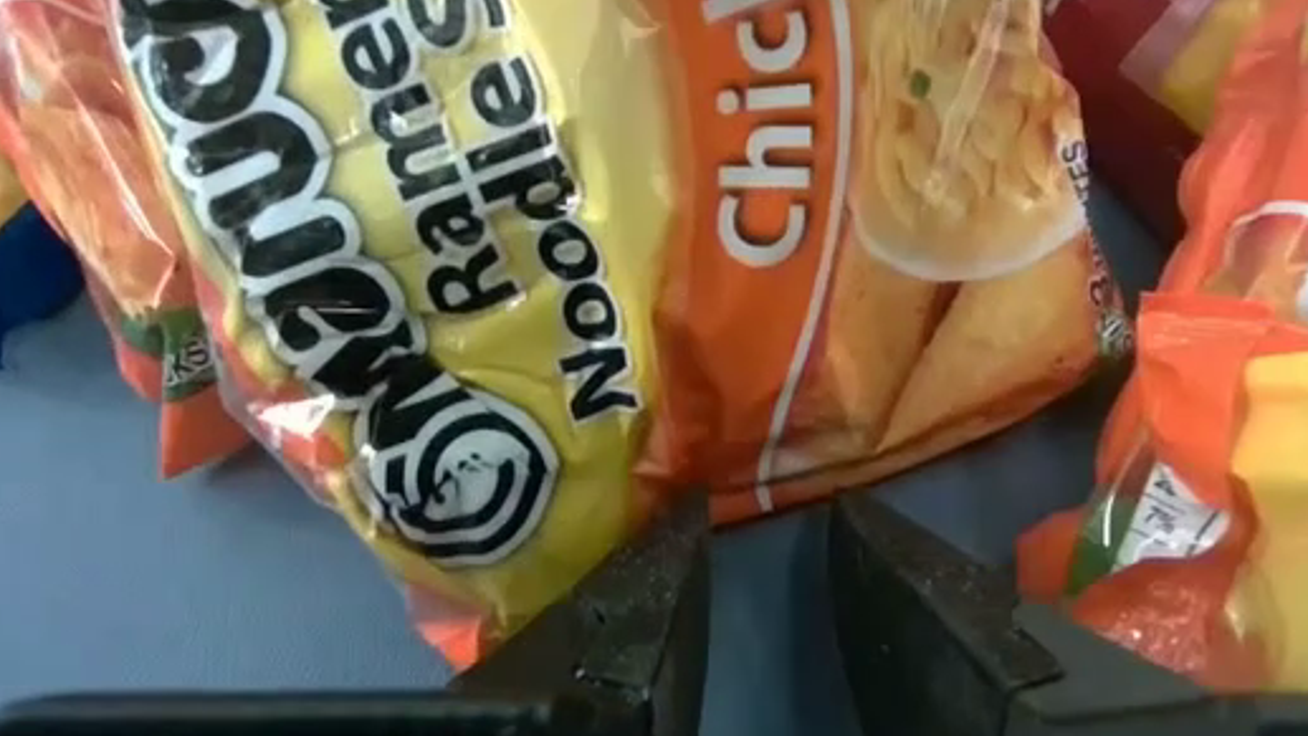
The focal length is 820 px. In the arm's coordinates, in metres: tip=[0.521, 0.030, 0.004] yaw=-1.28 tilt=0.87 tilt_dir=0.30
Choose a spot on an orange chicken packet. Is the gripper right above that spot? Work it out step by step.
Orange chicken packet: at (714, 246)
Going straight down, the gripper lands at: (771, 522)
Error right in the picture ~ -0.008 m
Error up in the picture ~ 0.022 m
Picture right, in the arm's axes = (cos(yaw), sin(yaw)) = (cos(-1.28), sin(-1.28)) = (0.287, -0.958)
Picture up, in the arm's axes = (-sin(yaw), cos(yaw)) = (0.958, 0.287)
Move = error right * picture right + error up * picture up = -0.008 * (0.287, -0.958) + 0.022 * (0.958, 0.287) = (0.019, 0.014) m
Goal = tip + move = (0.521, 0.030) + (0.019, 0.014) = (0.540, 0.044) m
Length of the move = sqrt(0.019**2 + 0.014**2) = 0.024 m
Lined up (within 0.02 m)? 0.024 >= 0.02, so no
